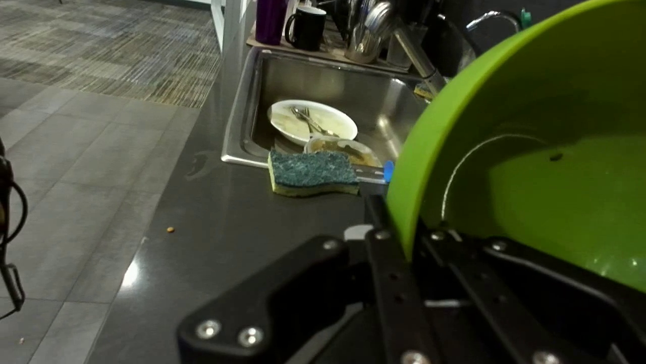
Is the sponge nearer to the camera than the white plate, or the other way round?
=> The sponge, by the look of it.
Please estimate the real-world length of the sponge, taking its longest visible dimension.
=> I'd put the sponge at 10.9 centimeters.
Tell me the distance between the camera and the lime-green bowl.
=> The depth is 20.7 centimeters.
